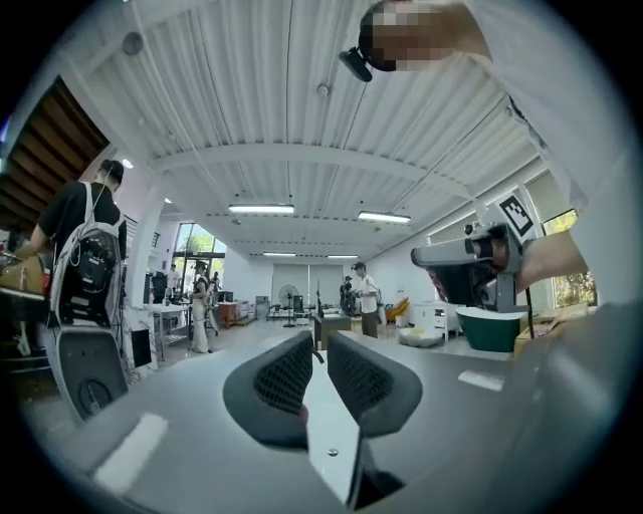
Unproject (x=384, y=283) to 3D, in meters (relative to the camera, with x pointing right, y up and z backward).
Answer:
(2.268, -1.046, -5.241)

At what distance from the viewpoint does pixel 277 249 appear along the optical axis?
474.1 cm

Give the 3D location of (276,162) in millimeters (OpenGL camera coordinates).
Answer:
(-651, 1341, -1937)

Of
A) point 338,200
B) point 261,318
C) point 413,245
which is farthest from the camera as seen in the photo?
point 261,318

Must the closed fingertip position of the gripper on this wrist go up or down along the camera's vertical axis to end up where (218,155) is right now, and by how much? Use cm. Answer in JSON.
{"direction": "up", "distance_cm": 132.8}

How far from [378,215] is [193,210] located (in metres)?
3.83

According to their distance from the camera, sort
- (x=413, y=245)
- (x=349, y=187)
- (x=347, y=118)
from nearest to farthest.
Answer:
(x=347, y=118), (x=349, y=187), (x=413, y=245)

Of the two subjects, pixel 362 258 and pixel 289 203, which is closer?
pixel 289 203

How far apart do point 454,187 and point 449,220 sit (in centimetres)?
125.9

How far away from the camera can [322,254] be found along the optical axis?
16.029 feet

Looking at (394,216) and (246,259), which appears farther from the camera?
(246,259)

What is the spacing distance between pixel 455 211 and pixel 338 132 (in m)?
3.35

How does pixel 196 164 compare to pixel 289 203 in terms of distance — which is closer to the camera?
pixel 196 164

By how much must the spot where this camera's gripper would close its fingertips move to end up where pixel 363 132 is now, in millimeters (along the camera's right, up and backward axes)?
(489, 1544, -1393)

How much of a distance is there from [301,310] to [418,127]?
4.96m

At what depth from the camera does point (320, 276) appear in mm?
4826

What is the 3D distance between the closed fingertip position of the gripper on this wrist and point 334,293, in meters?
4.83

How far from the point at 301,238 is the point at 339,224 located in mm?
1392

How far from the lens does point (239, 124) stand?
50.96 inches

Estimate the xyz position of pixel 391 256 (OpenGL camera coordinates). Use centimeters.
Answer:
(242.5, -5.3, -503.0)

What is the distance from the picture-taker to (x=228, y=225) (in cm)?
365.6

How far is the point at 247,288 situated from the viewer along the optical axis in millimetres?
4764

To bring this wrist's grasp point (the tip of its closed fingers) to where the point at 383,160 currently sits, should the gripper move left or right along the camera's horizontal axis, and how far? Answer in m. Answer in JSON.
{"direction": "right", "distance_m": 0.853}

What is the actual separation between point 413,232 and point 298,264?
3654mm

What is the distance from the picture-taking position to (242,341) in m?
2.88

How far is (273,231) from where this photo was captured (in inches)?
165.10

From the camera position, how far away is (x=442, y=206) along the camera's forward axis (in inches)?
114.12
